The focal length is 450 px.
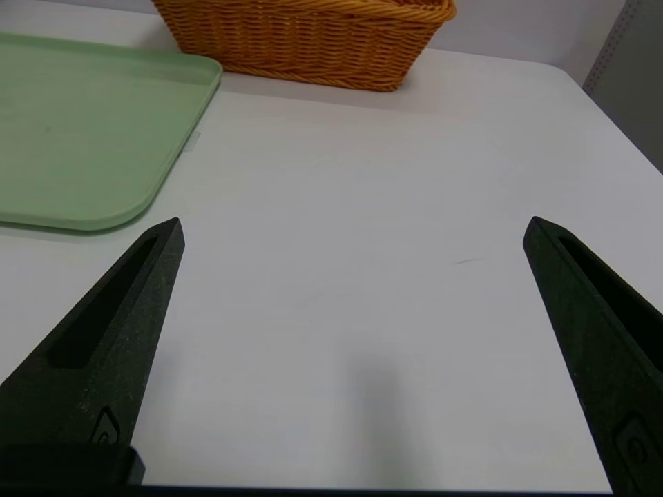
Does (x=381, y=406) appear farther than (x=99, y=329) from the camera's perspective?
Yes

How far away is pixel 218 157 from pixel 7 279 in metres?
0.162

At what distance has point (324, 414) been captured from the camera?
19.5 cm

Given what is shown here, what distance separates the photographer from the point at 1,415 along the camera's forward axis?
6.1cm

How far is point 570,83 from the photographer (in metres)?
0.549

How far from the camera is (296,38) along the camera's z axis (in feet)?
1.369

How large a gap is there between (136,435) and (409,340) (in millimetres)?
134

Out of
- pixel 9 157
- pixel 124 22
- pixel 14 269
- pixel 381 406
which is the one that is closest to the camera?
pixel 381 406

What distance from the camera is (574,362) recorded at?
9.7cm

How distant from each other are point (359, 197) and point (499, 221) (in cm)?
10.0

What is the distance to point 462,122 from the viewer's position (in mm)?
431

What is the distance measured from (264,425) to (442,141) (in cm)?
29.7

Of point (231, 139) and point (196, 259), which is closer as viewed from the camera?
point (196, 259)

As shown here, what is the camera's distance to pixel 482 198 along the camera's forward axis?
1.111 feet

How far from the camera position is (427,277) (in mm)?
267

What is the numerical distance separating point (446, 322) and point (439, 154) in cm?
18.3

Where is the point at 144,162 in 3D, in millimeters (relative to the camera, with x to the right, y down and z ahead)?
(-134, -61, 314)

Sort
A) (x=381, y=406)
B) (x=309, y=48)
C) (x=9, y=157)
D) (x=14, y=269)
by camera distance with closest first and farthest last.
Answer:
(x=381, y=406), (x=14, y=269), (x=9, y=157), (x=309, y=48)

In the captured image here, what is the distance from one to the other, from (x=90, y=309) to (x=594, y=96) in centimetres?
71.4

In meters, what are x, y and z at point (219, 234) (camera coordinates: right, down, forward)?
(-0.069, -0.009, 0.272)

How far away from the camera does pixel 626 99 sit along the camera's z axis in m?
0.622

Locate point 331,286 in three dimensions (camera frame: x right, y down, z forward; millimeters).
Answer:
(0, 22, 252)

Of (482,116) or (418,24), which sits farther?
(482,116)
